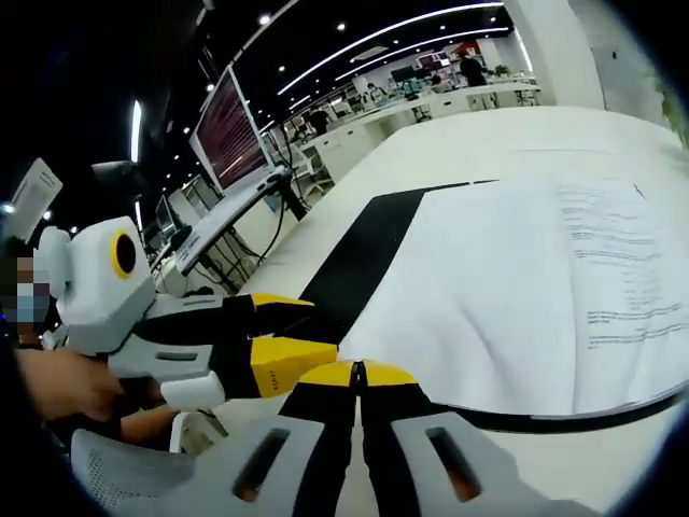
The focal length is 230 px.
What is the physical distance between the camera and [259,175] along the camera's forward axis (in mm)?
394

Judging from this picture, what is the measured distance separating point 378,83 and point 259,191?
20.854 feet

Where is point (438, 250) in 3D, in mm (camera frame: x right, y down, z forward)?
(91, -14, 230)

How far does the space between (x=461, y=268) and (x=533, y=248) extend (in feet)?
0.251

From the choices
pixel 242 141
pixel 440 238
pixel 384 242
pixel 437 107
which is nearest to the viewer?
pixel 440 238

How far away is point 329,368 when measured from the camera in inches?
3.81

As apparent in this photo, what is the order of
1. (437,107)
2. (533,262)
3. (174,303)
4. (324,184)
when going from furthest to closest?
(324,184)
(437,107)
(533,262)
(174,303)

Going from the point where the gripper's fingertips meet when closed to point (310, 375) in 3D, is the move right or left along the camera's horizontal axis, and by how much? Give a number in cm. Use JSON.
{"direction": "left", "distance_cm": 2.3}

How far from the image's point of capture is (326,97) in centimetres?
453.1

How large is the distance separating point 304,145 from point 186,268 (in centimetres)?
311.0

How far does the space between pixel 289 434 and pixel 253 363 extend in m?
0.049

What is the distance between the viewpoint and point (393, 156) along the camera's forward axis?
59.0 cm

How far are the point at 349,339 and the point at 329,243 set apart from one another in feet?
0.631

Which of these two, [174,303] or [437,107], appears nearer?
[174,303]

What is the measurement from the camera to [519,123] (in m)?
0.434

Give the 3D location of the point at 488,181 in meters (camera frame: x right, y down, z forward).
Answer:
(0.207, -0.126, 0.289)

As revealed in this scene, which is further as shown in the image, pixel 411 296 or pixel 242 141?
pixel 242 141

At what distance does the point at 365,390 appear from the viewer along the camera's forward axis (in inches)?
3.08

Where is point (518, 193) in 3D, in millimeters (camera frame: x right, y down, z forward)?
(211, -90, 225)

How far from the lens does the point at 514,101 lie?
2.691 metres

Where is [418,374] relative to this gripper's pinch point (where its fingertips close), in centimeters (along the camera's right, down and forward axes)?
(4.2, 1.7, 1.8)

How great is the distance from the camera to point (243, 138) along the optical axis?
0.359m

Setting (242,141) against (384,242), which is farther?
(242,141)

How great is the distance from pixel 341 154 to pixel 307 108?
3497mm

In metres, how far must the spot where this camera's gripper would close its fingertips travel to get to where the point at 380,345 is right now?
0.057

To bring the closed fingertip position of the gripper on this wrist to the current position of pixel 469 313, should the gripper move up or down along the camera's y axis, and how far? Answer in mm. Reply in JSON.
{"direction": "up", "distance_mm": 23}

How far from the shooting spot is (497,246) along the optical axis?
18.9 cm
